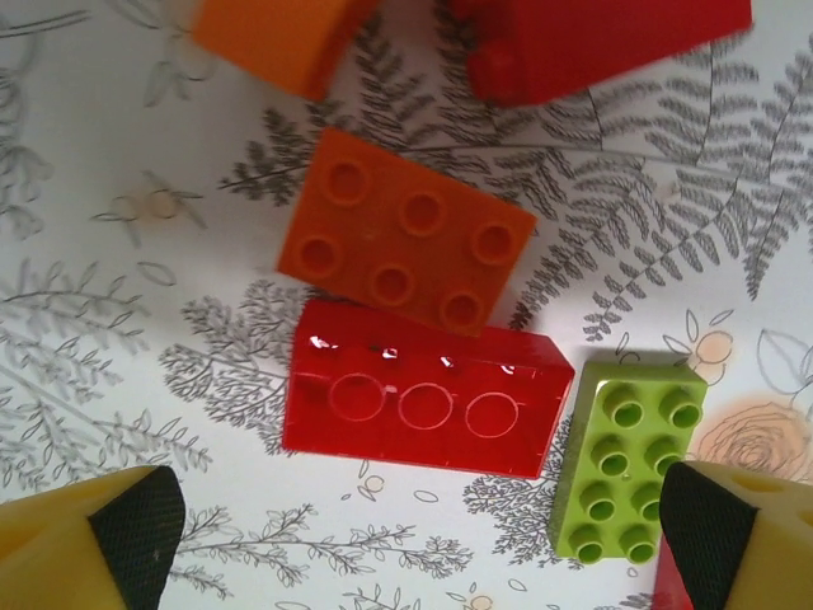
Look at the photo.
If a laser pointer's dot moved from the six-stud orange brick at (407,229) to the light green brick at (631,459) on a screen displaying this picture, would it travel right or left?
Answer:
right
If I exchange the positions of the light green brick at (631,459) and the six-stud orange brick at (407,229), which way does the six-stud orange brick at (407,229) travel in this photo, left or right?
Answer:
right
